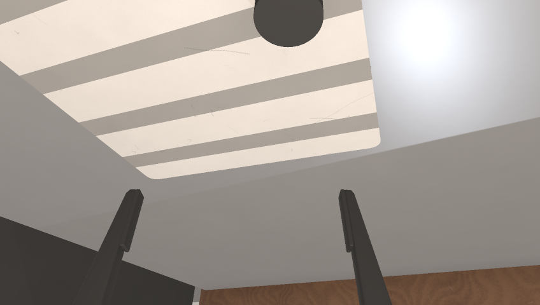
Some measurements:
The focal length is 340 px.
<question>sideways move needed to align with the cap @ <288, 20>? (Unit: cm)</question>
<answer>right by 2.0 centimeters</answer>
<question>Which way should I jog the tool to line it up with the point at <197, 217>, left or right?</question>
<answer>left</answer>
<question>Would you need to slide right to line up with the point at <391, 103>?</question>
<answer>yes</answer>
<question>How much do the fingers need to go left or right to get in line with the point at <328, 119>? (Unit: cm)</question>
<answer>right by 5.3 centimeters</answer>
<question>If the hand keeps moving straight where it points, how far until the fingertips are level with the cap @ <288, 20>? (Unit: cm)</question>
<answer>~8.9 centimeters</answer>
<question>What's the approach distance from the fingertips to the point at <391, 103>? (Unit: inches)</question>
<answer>~4.3 inches</answer>
